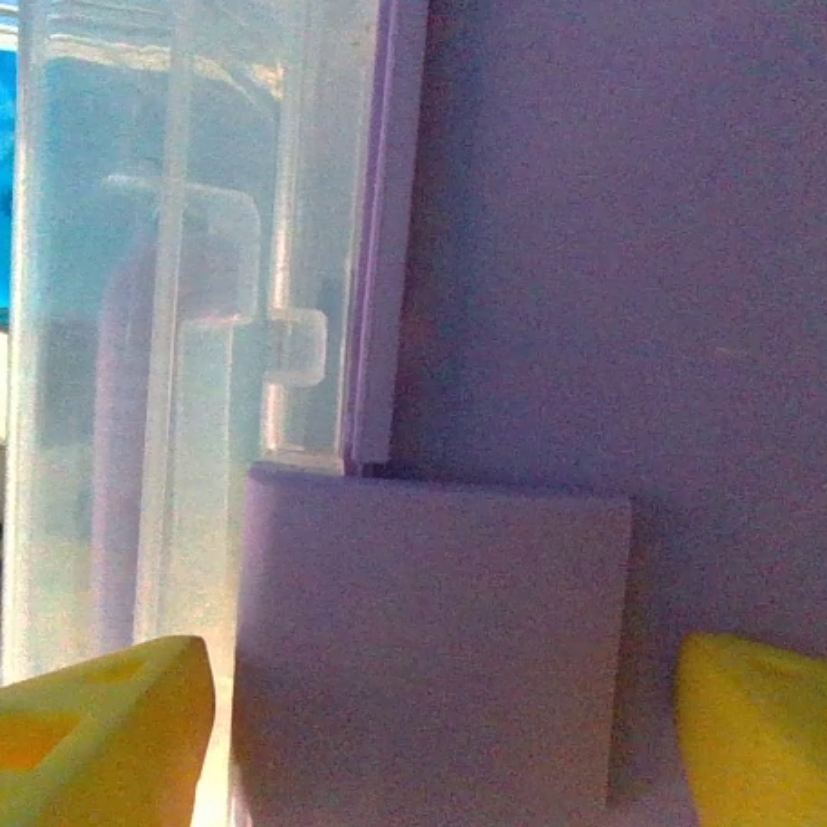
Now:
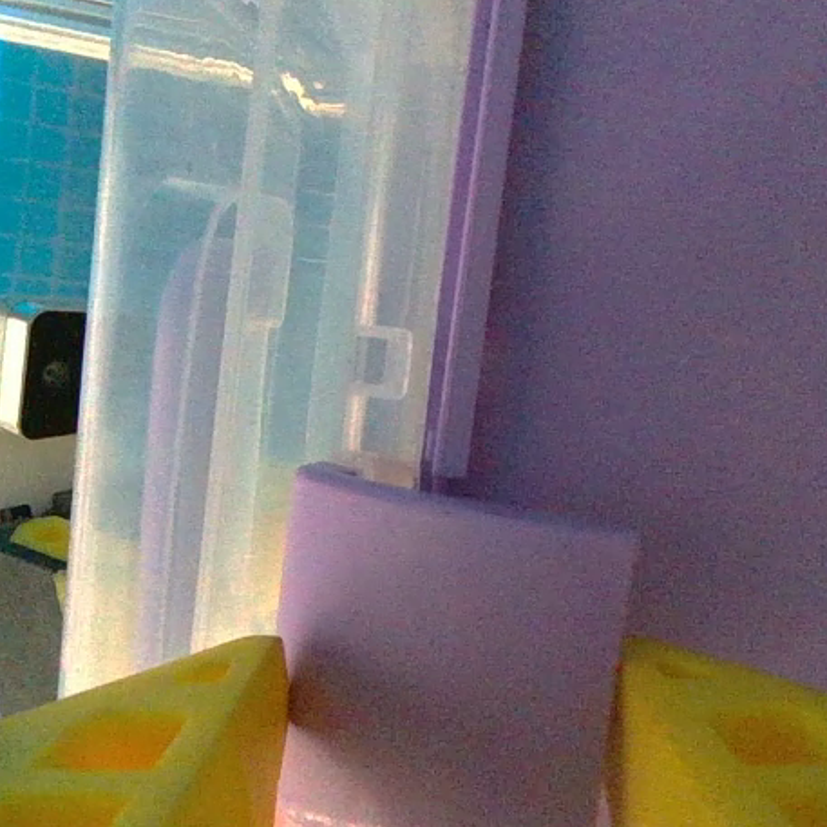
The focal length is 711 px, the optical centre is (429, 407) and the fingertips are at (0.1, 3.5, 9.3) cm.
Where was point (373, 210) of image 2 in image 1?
[288, 192]
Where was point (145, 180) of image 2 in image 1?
[70, 176]
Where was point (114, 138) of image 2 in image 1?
[31, 133]
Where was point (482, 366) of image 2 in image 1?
[400, 348]
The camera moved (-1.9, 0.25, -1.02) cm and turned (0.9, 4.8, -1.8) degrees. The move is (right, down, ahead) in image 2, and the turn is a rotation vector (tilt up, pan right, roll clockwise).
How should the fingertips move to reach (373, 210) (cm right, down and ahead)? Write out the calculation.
In image 1: (288, 192)
Lens distortion: small
Without the rotation = (288, 192) rotated by (-0.9, -4.8, 1.8) degrees = (233, 195)
Parallax in x = 233 - 373 = -140 px
Pixels from centre = 233 - 429 = -196 px
Depth = (focal length * move right - pixels from centre * move ahead) / parallax = (711 * (-1.9) - (-196) * (-1.02)) / (-140) = (-1350.9 - 199.92) / (-140) = -1550.82 / (-140) = 11.1 cm
Right of the camera = (x - centre x) * depth / focal length = (373 - 429) * 11.1 / 711 = -0.9 cm
Down from the camera = (y - centre y) * depth / focal length = (210 - 407) * 11.1 / 711 = -3.1 cm
Offset = (right, down, depth) - fingertips = (-0.9, -3.1, 11.1) - (0.1, 3.5, 9.3) = (-1.0, -6.6, 1.8) cm
Between the fingers? no
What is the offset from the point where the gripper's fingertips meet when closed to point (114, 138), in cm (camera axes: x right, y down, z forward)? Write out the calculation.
In image 1: (31, 133)
Lens distortion: small
Without the rotation = (31, 133) rotated by (-0.9, -4.8, 1.8) degrees = (-39, 118)
Parallax in x = -39 - 114 = -153 px
Pixels from centre = -39 - 429 = -468 px
Depth = (focal length * move right - pixels from centre * move ahead) / parallax = (711 * (-1.9) - (-468) * (-1.02)) / (-153) = (-1350.9 - 477.36) / (-153) = -1828.26 / (-153) = 11.9 cm
Right of the camera = (x - centre x) * depth / focal length = (114 - 429) * 11.9 / 711 = -5.3 cm
Down from the camera = (y - centre y) * depth / focal length = (138 - 407) * 11.9 / 711 = -4.5 cm
Offset = (right, down, depth) - fingertips = (-5.3, -4.5, 11.9) - (0.1, 3.5, 9.3) = (-5.4, -8.0, 2.6) cm
Between the fingers? no
